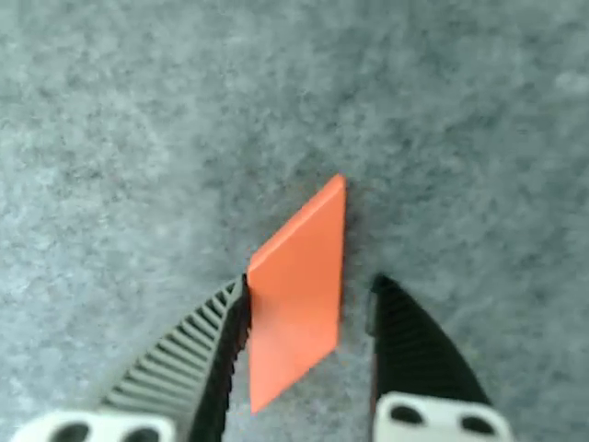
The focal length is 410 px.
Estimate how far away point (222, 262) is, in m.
0.12
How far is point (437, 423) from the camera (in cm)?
7.1
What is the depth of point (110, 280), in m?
0.12
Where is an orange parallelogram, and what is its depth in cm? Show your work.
Position in the image: (296, 285)
Opposite edges: (250, 291), (341, 295)
Size in pixels = √((341 − 250)² + (295 − 291)²) = 91 px
True size ≈ 2.5 cm
Depth = focal length × true size ÷ size in pixels = 410 × 2.5 ÷ 91 = 11.3 cm
